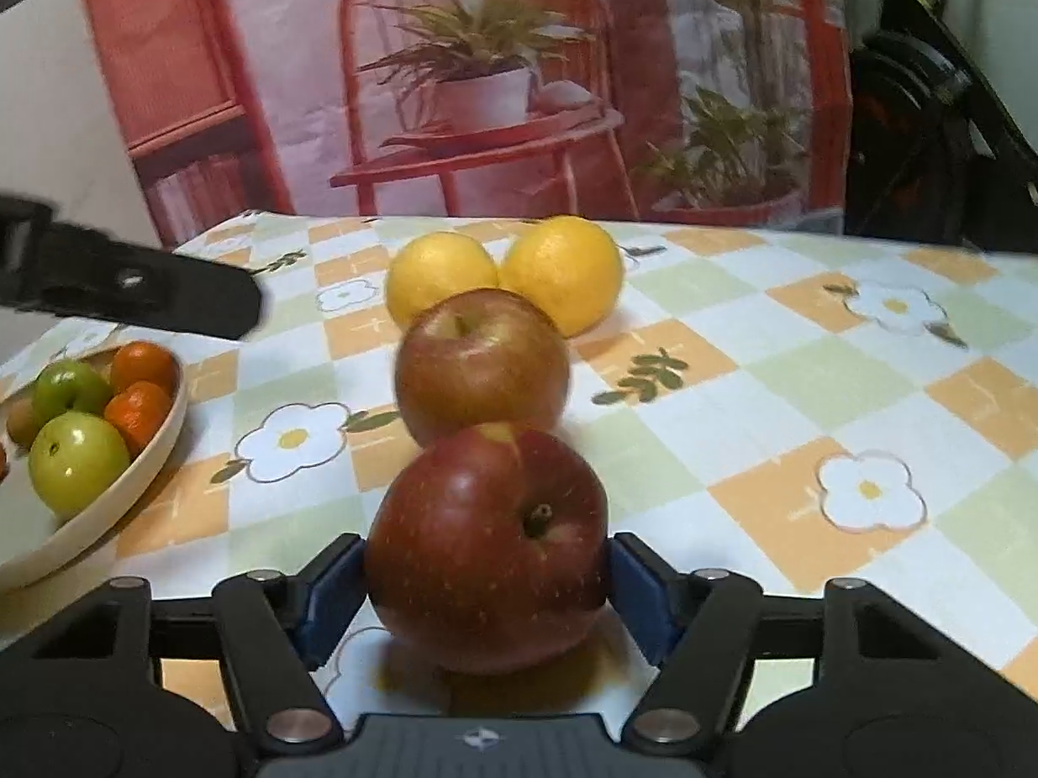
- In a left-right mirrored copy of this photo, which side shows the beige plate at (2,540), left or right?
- Right.
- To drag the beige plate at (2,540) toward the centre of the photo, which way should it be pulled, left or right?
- Right.
